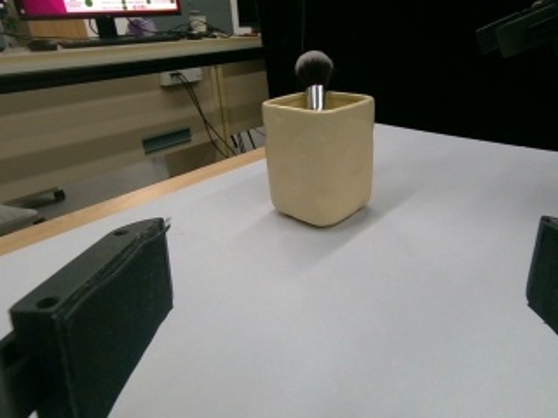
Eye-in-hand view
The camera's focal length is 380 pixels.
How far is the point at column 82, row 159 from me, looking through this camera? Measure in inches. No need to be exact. Its depth is about 55 inches.
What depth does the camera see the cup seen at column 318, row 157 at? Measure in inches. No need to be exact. I'd estimate 12 inches.
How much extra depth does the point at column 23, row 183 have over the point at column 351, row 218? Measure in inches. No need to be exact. Around 37 inches deeper.
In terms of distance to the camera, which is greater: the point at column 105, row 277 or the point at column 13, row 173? My answer is the point at column 13, row 173.
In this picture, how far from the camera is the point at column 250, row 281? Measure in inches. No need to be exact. Maybe 12 inches.
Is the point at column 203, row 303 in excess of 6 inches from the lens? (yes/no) Yes.
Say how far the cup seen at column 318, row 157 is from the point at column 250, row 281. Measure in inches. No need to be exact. It's about 5 inches.
